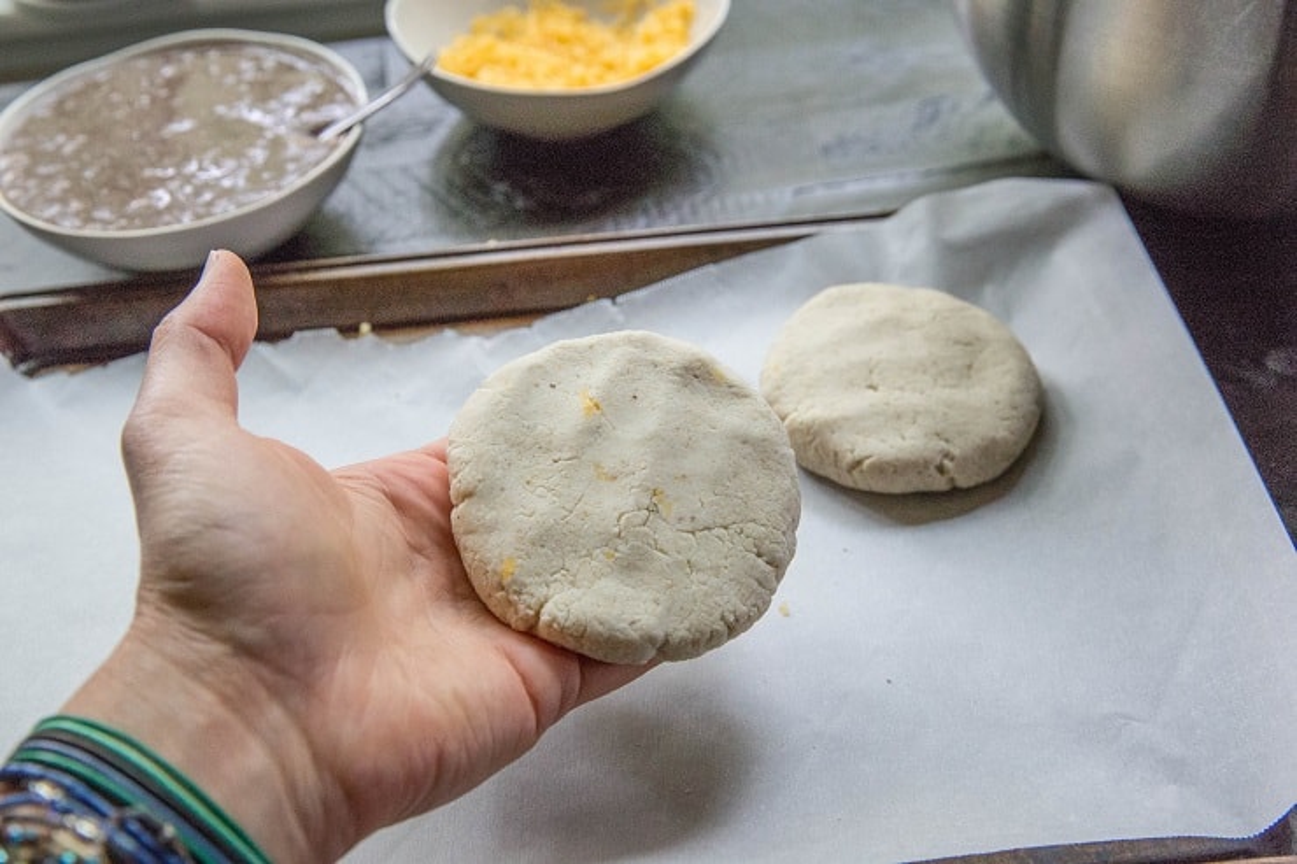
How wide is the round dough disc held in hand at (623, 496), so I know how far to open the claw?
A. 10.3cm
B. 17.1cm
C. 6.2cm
A. 10.3cm
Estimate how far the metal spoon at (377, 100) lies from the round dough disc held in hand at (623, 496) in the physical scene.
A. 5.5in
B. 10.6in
B. 10.6in
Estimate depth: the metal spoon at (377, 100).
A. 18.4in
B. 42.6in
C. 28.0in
C. 28.0in
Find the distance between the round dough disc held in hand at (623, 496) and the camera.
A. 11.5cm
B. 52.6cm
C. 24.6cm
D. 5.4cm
B. 52.6cm
